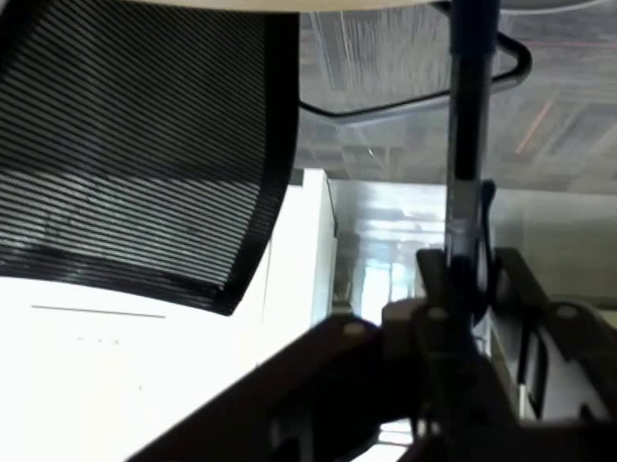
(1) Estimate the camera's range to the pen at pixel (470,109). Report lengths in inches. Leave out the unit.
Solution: 5
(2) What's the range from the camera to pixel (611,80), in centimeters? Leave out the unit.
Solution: 200
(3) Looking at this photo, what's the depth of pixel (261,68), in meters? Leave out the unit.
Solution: 0.72
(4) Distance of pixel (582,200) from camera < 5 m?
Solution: yes
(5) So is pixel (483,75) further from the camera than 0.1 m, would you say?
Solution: yes
